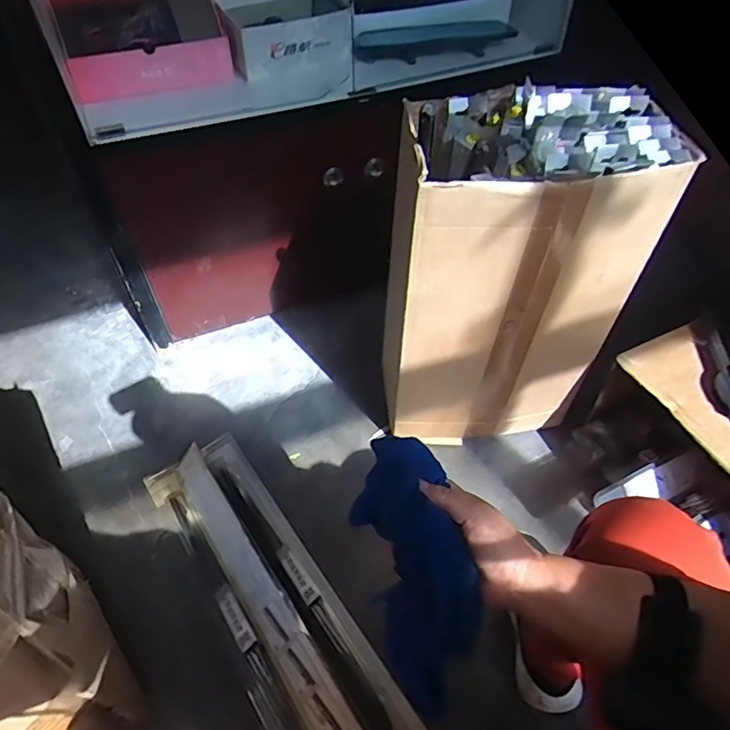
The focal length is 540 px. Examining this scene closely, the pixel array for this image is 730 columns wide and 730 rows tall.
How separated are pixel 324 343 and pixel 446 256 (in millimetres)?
616

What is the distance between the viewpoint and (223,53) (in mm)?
932

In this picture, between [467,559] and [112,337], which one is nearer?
[467,559]

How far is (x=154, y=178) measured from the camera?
114.7cm

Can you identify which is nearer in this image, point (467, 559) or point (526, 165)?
point (467, 559)

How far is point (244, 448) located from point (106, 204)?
0.476 m

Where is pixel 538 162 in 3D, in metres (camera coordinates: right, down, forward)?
(0.197, -0.230, 0.609)

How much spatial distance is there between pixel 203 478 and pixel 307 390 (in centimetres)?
27.2

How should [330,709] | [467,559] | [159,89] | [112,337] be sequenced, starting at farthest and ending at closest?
1. [112,337]
2. [159,89]
3. [330,709]
4. [467,559]

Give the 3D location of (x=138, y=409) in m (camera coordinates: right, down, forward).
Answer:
(-0.449, 0.089, 1.067)

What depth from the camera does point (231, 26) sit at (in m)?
0.911

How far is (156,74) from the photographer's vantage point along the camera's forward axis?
92.3cm

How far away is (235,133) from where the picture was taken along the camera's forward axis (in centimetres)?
110.2

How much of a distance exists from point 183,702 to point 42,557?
0.335m

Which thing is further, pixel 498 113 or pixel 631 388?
pixel 631 388

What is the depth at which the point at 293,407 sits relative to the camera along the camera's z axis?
106.8 cm

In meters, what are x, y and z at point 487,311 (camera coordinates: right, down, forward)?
(0.165, -0.071, 0.722)

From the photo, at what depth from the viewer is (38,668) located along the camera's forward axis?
52.3 cm

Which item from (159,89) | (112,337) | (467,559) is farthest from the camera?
(112,337)

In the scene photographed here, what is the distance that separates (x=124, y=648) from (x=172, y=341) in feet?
1.909

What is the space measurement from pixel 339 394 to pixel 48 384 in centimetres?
59.7

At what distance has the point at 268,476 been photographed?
962 mm

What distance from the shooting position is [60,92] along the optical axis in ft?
2.511
